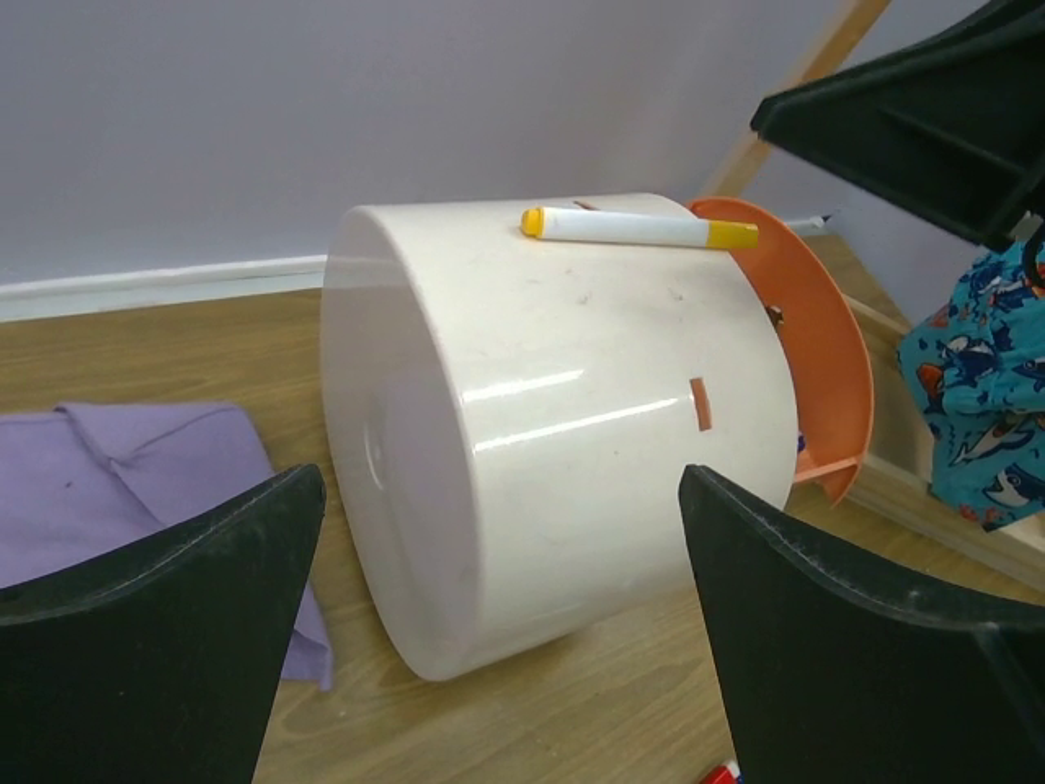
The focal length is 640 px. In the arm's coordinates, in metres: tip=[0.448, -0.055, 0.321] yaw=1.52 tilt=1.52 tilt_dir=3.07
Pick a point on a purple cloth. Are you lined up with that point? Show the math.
Purple cloth: at (95, 477)
Spot straight below the gripper: (344, 719)
Offset right in the picture ~ -0.163 m
Offset up in the picture ~ 0.108 m
Picture right, in the arm's axes = (cos(yaw), sin(yaw)) = (cos(1.52), sin(1.52)) = (0.051, 0.999)
Picture up, in the arm's axes = (-sin(yaw), cos(yaw)) = (-0.999, 0.051)
Move = offset right * picture right + offset up * picture up = -0.163 * (0.051, 0.999) + 0.108 * (-0.999, 0.051) = (-0.116, -0.157) m
New position = tip + move = (0.448, -0.055) + (-0.116, -0.157) = (0.332, -0.212) m
Length of the move = sqrt((-0.116)**2 + (-0.157)**2) = 0.195 m
Lined up (within 0.02 m)? 0.195 >= 0.02, so no
